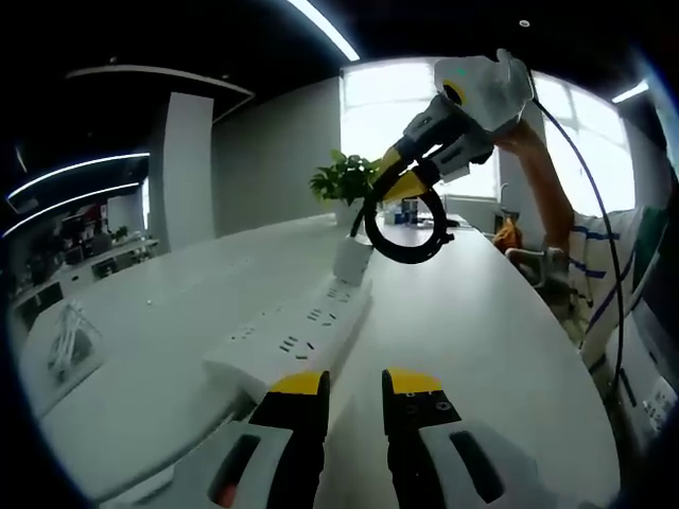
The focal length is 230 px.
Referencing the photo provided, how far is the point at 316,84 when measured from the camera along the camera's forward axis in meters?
2.456

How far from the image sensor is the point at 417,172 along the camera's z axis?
0.216 meters

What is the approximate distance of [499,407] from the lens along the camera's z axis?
0.102m

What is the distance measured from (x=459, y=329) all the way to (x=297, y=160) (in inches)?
123.05

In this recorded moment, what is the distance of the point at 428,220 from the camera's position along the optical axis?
3.321 feet

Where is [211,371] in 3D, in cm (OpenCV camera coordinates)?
(-10.7, 8.5, 13.4)

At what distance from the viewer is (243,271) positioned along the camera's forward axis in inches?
17.36

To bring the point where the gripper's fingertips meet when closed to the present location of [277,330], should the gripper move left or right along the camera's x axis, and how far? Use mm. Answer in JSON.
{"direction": "left", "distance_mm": 58}

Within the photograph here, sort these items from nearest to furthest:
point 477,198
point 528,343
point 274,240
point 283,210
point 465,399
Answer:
point 465,399
point 528,343
point 274,240
point 477,198
point 283,210

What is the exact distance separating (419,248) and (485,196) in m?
2.425

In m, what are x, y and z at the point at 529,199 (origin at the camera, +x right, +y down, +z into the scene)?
(1.836, -0.638, 1.647)

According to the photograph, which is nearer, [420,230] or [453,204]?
[420,230]

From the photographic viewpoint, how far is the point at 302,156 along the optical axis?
278.6cm

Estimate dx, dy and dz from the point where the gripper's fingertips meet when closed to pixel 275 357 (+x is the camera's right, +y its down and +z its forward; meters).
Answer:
(-0.050, 0.017, 0.018)

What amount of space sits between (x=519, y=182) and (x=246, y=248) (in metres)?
2.599

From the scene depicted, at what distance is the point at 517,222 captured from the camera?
1250 mm

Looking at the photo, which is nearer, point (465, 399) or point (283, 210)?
point (465, 399)

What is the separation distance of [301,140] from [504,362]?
3.249m

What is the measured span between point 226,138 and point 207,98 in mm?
1001

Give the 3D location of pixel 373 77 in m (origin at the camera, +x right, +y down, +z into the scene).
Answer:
(0.330, -2.454, 2.198)

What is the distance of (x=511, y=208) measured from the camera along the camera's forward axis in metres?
1.898

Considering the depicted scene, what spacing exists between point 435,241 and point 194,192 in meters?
3.190

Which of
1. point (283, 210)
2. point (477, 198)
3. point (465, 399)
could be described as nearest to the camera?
point (465, 399)

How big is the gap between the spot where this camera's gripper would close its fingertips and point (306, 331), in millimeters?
62

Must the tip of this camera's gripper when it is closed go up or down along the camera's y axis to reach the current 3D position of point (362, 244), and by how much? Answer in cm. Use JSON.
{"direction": "up", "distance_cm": 7.1}

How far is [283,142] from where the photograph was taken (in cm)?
283.0

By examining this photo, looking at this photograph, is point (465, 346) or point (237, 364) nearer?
point (237, 364)
